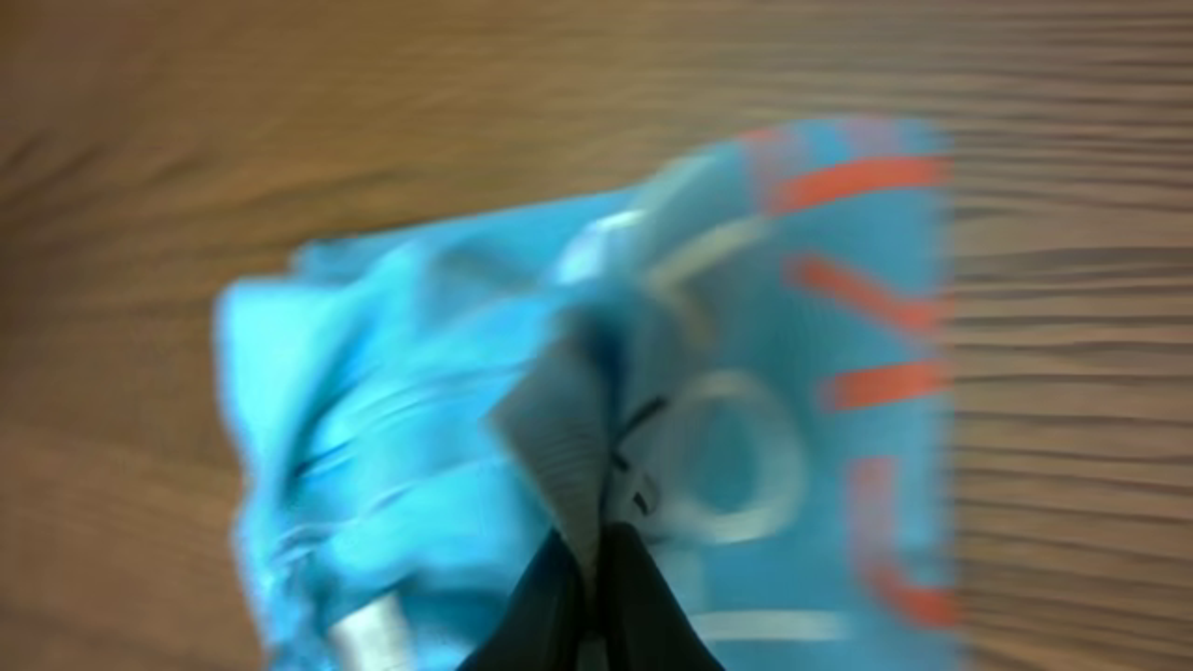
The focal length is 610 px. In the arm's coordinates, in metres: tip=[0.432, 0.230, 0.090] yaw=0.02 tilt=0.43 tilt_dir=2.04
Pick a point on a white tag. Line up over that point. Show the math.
White tag: at (370, 634)
Where the gripper would land: (645, 447)
Gap right in the picture: about -0.074 m
Gap up in the picture: about -0.053 m
Picture right, in the arm's axes = (cos(yaw), sin(yaw)) = (cos(0.02), sin(0.02)) = (1.000, 0.020)
Picture up, in the arm's axes = (-sin(yaw), cos(yaw)) = (-0.020, 1.000)
Move = gap right * picture right + gap up * picture up = -0.074 * (1.000, 0.020) + (-0.053) * (-0.020, 1.000) = (-0.073, -0.054) m
Target = tip + move = (0.432, 0.230) + (-0.073, -0.054) = (0.359, 0.176) m
Length of the move = sqrt((-0.073)^2 + (-0.054)^2) = 0.091 m
Lined up before the move (within 0.02 m)? 0.091 >= 0.02, so no
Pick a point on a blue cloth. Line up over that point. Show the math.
Blue cloth: at (748, 269)
Where the gripper would land: (645, 447)
Gap right in the picture: about 0.028 m
Gap up in the picture: about 0.049 m
Picture right, in the arm's axes = (cos(yaw), sin(yaw)) = (cos(0.02), sin(0.02)) = (1.000, 0.020)
Picture up, in the arm's axes = (-sin(yaw), cos(yaw)) = (-0.020, 1.000)
Move = gap right * picture right + gap up * picture up = 0.028 * (1.000, 0.020) + 0.049 * (-0.020, 1.000) = (0.027, 0.050) m
Target = tip + move = (0.432, 0.230) + (0.027, 0.050) = (0.459, 0.280) m
Length of the move = sqrt(0.027^2 + 0.050^2) = 0.057 m
Lined up before the move (within 0.02 m)? 0.057 >= 0.02, so no
